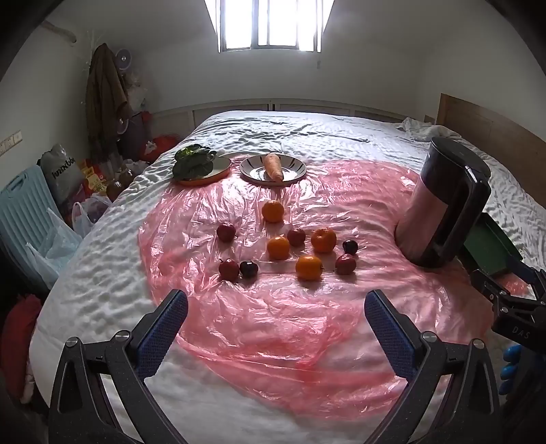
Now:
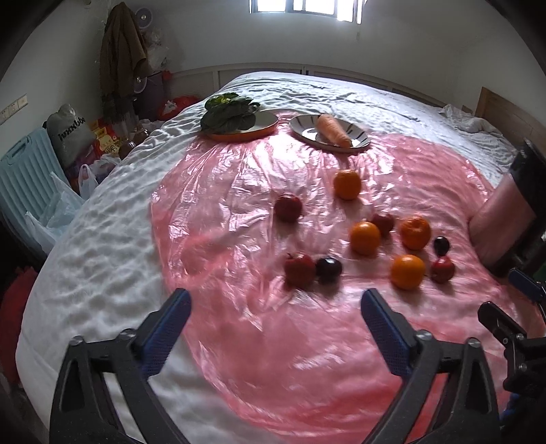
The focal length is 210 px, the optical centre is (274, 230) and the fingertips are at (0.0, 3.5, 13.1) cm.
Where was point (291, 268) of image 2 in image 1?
[221, 268]
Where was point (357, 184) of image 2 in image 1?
[280, 211]
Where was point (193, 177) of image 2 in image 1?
[166, 215]
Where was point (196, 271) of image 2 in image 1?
[167, 273]
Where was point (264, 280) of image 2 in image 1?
[206, 276]
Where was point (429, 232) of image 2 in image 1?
[334, 238]
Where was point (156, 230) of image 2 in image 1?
[142, 251]
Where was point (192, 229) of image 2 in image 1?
[165, 249]
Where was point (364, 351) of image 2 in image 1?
[264, 316]
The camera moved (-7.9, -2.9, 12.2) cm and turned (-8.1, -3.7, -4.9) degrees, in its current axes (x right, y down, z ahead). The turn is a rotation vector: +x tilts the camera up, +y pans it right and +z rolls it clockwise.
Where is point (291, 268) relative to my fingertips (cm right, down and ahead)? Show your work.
Same point in image 1: (221, 268)
Lens distortion: small
Without the rotation = (221, 268) rotated by (8.1, 3.7, 4.9) degrees = (234, 234)
Shift in x = 234 - 291 = -57 px
Pixels from centre = 234 - 274 = -40 px
Depth = (focal length * move right - pixels from centre * move ahead) / shift = (210 * (-7.9) - (-40) * 12.2) / (-57) = (-1659 - (-488)) / (-57) = -1171 / (-57) = 20.5 cm
Right of the camera = (x - centre x) * depth / focal length = (291 - 274) * 20.5 / 210 = 1.7 cm
Down from the camera = (y - centre y) * depth / focal length = (268 - 230) * 20.5 / 210 = 3.7 cm
Offset = (right, down, depth) - fingertips = (1.7, 3.7, 20.5) - (0.0, 3.5, 13.1) = (1.7, 0.2, 7.4) cm
If I closed now, would that point be between the fingertips? no
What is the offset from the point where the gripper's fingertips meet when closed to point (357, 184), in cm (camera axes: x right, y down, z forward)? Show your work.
Same point in image 1: (280, 211)
Lens distortion: too large to triangulate
Estimated depth ≈ 28.2 cm
Right of the camera ≈ 12.1 cm
Down from the camera ≈ -6.6 cm
Offset = (right, down, depth) - fingertips = (12.1, -6.6, 28.2) - (0.0, 3.5, 13.1) = (12.1, -10.1, 15.1) cm
If I closed now, would that point be between the fingertips? no
